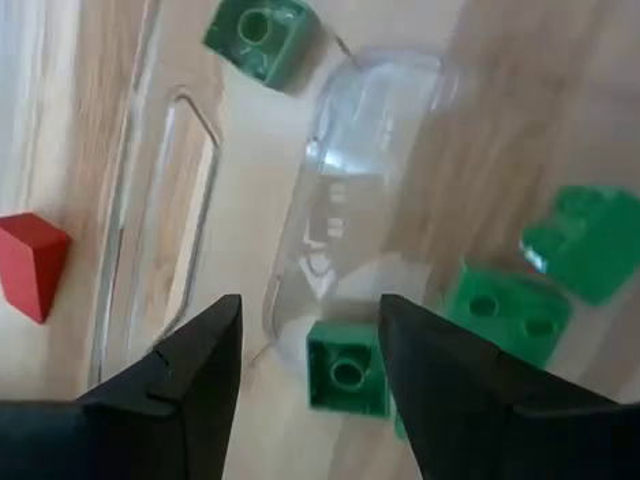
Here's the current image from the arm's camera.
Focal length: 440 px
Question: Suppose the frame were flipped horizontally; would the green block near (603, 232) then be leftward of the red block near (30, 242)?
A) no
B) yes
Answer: B) yes

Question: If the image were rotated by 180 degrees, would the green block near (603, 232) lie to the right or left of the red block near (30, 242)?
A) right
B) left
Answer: B) left

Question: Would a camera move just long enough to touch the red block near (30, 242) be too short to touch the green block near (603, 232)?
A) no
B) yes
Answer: A) no

